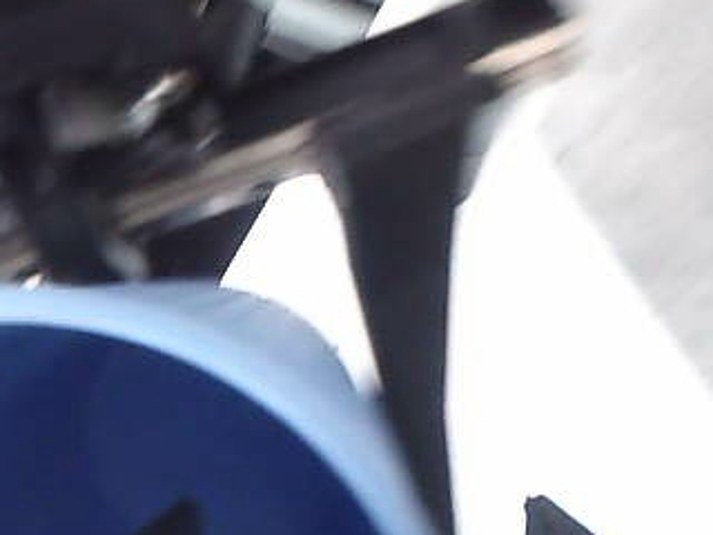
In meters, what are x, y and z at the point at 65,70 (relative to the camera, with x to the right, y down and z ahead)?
(-0.041, -0.028, 0.144)

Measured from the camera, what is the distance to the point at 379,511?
0.089 metres

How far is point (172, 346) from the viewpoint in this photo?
8.8cm

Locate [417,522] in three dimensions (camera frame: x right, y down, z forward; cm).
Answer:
(0.6, 2.3, 9.1)

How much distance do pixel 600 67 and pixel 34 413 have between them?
0.282 meters

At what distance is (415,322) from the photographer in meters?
0.157

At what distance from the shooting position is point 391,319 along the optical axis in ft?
0.514

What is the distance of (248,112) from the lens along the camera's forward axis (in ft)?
0.511

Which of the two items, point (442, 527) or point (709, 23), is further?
point (709, 23)

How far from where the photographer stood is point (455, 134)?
156 mm

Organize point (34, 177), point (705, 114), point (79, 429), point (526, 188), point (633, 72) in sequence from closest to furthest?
point (34, 177), point (79, 429), point (705, 114), point (633, 72), point (526, 188)

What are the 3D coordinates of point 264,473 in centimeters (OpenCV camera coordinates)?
(-1.6, 3.6, 17.5)

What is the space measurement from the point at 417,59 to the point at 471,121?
1.3 cm

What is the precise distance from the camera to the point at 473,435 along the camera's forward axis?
0.404m

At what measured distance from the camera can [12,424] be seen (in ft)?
0.495

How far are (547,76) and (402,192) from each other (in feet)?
0.092

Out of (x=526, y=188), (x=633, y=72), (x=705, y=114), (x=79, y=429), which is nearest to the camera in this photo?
(x=79, y=429)

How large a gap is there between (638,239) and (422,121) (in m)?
0.214

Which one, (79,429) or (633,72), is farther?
(633,72)

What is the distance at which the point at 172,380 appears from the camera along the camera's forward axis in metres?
0.177

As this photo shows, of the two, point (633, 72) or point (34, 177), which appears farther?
point (633, 72)

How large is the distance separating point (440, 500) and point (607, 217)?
0.746 feet
